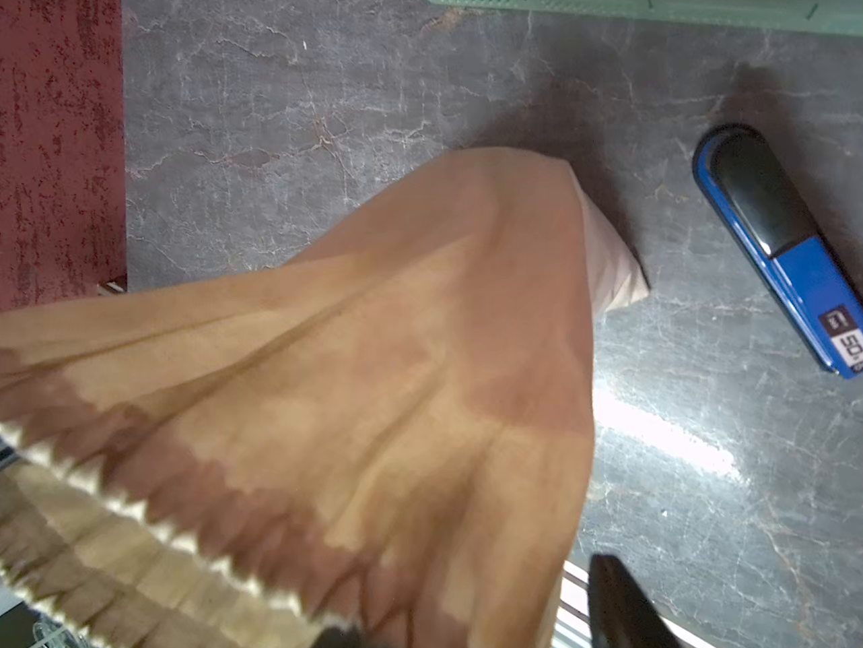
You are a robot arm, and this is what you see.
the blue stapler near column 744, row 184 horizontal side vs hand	right
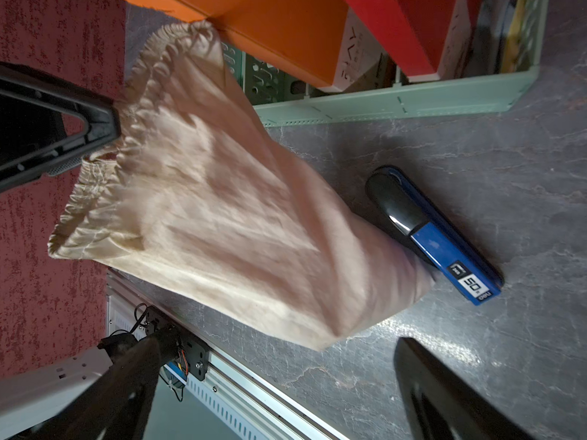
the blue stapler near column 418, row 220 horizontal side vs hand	right
